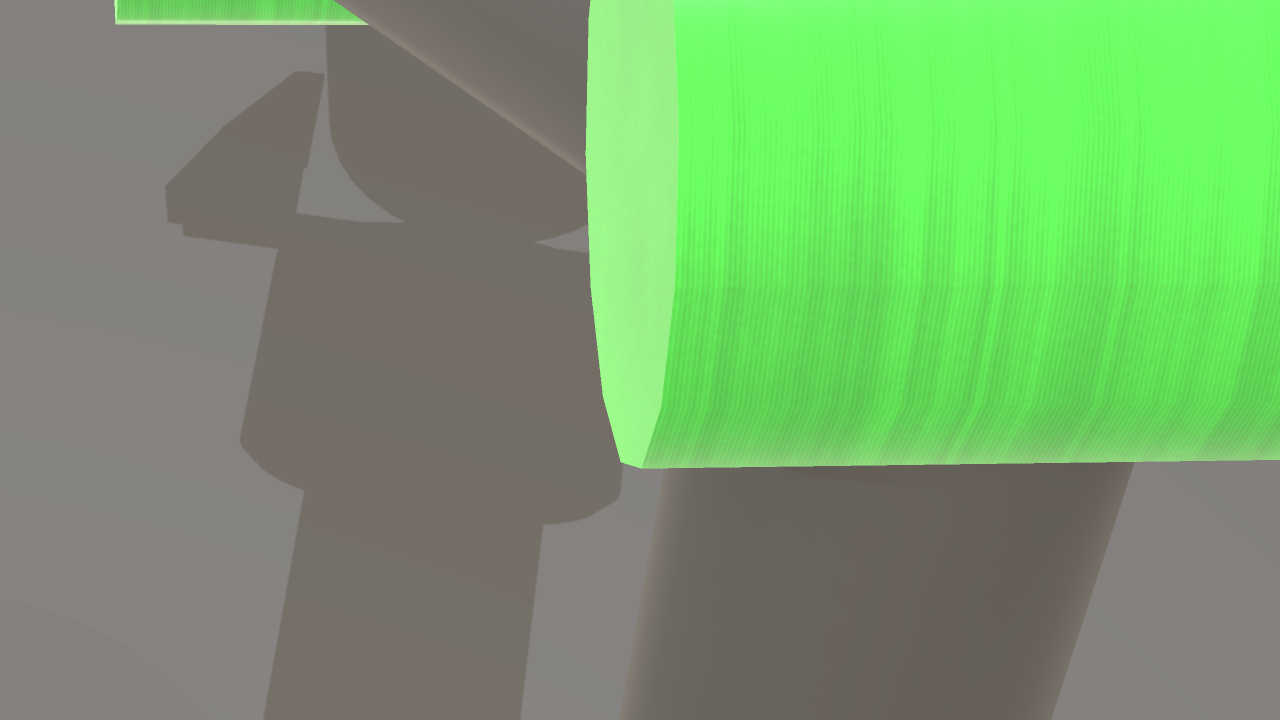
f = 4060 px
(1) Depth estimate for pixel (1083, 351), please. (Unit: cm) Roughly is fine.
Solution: 41 cm
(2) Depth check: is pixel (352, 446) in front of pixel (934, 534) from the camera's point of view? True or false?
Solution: false
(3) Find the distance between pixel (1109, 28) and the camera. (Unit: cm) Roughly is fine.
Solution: 40 cm
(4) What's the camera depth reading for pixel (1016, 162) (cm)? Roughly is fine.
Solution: 40 cm
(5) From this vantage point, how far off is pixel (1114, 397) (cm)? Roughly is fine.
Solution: 41 cm
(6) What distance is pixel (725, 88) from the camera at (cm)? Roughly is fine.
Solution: 40 cm
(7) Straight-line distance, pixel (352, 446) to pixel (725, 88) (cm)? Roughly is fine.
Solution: 55 cm
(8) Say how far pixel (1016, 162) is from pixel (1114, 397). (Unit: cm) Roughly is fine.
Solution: 3 cm
